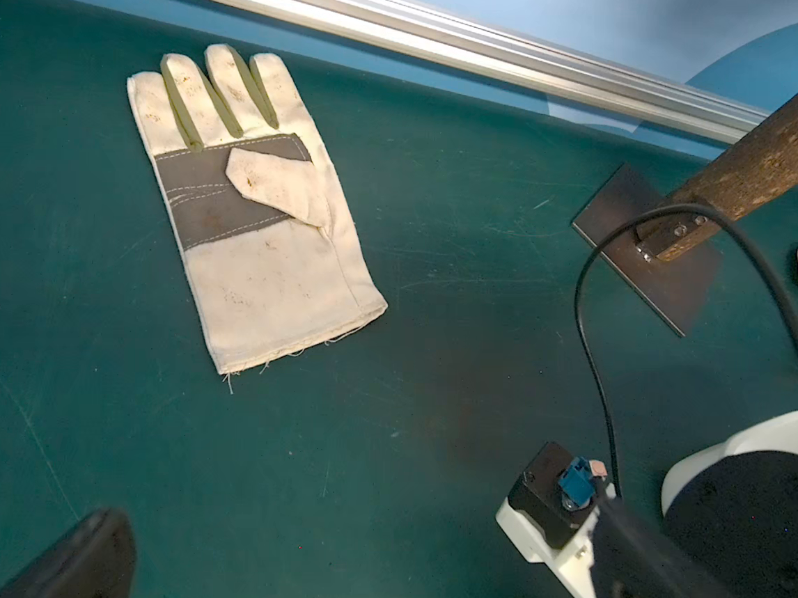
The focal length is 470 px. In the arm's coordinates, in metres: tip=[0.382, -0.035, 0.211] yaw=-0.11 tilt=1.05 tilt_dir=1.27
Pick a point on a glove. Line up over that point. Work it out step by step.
Glove: pixel (259, 211)
Going straight down, the gripper lands at: (247, 534)
Offset right in the image ≈ -0.017 m (as if seen from straight overhead; perspective puts the point's pixel right of the landing spot)
Offset up in the image ≈ 0.188 m
Image right, in the arm's axes = (cos(yaw), sin(yaw)) = (cos(-0.11), sin(-0.11)) = (0.994, -0.110)
Image up, in the arm's axes = (-sin(yaw), cos(yaw)) = (0.110, 0.994)
Move = offset right × image right + offset up × image up = -0.017 × (0.994, -0.110) + 0.188 × (0.110, 0.994) = (0.004, 0.189) m
Goal = tip + move = (0.382, -0.035) + (0.004, 0.189) = (0.386, 0.154) m
Distance to move = √(0.004² + 0.189²) = 0.189 m
Lined up before the move (within 0.02 m)? 0.189 ≥ 0.02, so no
